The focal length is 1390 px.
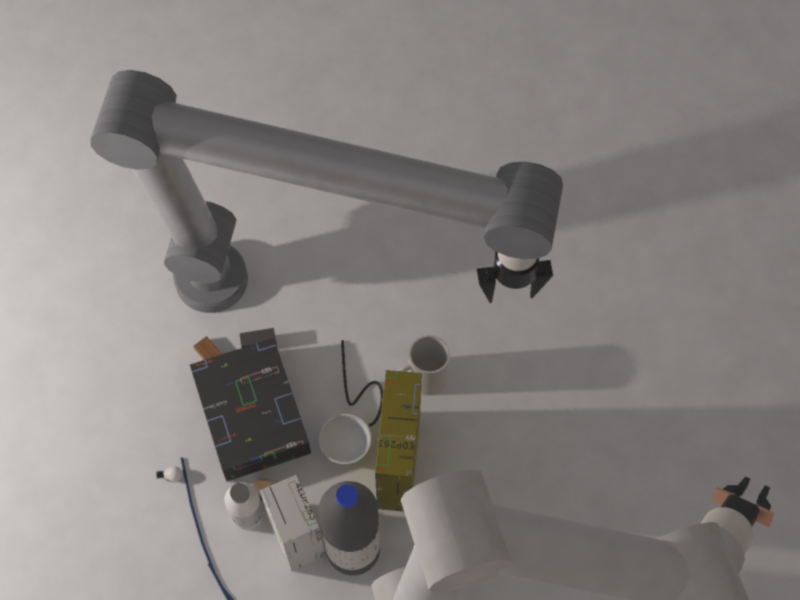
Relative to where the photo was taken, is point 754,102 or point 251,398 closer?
point 251,398

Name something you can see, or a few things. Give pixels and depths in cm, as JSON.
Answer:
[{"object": "box", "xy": [397, 438], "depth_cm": 212.9}]

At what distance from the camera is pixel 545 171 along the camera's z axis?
1968 mm

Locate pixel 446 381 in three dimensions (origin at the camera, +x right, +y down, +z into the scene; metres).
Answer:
(0.079, 0.139, 2.362)

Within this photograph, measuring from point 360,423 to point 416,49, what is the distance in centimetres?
77.1

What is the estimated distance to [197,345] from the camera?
2.389m

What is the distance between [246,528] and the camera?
7.427ft

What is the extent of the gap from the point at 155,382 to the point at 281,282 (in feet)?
0.926

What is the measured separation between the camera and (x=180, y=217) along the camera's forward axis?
217.1 cm

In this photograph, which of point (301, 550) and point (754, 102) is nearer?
point (301, 550)

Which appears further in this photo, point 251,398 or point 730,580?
point 251,398

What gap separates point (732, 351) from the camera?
2.402 m

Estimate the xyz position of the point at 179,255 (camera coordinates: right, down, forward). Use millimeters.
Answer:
(-359, -72, 2257)

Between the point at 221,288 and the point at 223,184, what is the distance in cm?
22.9

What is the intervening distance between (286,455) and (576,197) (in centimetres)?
71.6

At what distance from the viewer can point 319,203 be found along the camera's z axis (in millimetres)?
2523

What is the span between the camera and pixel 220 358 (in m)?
2.333

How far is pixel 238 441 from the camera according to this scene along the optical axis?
227.2 cm
